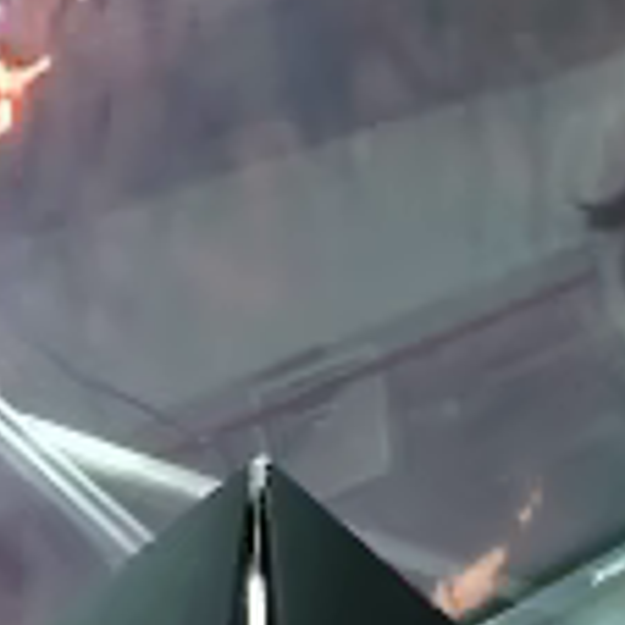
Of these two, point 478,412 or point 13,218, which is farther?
point 478,412

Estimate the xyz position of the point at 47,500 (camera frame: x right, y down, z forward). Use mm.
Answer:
(-69, 49, 344)

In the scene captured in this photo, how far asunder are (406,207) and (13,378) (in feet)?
0.409

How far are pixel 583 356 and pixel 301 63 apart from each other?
161 millimetres

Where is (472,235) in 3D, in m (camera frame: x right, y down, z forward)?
(0.048, -0.023, 0.402)

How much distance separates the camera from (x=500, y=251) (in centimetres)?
41.1

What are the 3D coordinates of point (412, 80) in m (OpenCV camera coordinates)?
(0.027, -0.064, 0.369)

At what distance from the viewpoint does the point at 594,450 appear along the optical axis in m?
0.470

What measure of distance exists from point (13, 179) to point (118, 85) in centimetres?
3.4

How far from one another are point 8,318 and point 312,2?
11.1cm

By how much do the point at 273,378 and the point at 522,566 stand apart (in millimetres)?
142

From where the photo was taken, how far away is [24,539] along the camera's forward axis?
1.129 ft

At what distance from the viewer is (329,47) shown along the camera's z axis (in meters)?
0.349

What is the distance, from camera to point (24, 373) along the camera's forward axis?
0.328m

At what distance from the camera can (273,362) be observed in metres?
0.374

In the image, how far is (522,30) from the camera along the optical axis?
1.266ft

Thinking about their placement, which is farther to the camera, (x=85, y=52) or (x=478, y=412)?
(x=478, y=412)

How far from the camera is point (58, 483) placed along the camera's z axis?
1.130ft

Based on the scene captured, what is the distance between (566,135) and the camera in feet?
1.347

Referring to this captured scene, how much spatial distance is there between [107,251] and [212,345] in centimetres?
4.5
